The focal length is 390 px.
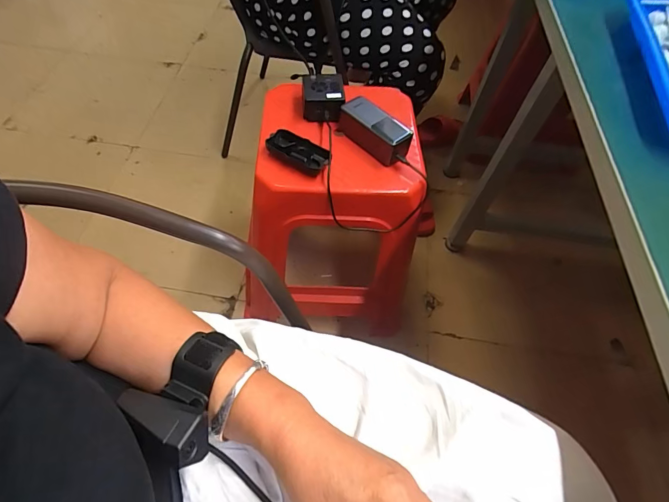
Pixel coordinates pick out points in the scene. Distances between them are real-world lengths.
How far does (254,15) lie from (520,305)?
1034 millimetres

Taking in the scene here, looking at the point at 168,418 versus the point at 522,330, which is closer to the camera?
the point at 168,418

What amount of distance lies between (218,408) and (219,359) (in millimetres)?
33

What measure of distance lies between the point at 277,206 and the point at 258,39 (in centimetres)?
68.0

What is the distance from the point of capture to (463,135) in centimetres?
130.0

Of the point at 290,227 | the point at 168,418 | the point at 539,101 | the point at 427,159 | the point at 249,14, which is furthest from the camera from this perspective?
the point at 427,159

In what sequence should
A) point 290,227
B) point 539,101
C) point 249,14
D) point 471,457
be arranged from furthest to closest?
point 249,14 > point 539,101 > point 290,227 > point 471,457

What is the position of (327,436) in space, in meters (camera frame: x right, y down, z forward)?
(-0.006, 0.121, 0.258)

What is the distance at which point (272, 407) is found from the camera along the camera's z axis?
0.262m

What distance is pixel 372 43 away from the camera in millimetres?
937

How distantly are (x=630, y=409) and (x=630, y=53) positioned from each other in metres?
0.827

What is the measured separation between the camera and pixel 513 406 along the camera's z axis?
12.43 inches

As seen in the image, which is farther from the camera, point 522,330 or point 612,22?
point 522,330

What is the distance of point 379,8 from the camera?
3.019 feet

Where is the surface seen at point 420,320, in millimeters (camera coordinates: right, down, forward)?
(225, 185, 1075)

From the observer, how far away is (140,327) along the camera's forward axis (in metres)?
0.284

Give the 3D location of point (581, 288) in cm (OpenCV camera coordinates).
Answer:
(69.5, 10.6, 118.3)

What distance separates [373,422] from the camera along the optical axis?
332 mm

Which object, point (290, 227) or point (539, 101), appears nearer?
point (290, 227)

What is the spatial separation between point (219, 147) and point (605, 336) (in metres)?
1.291

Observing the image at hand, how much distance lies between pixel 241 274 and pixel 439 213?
2.154 feet

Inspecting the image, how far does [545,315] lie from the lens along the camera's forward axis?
1.061 metres

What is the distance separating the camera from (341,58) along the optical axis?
1.017m
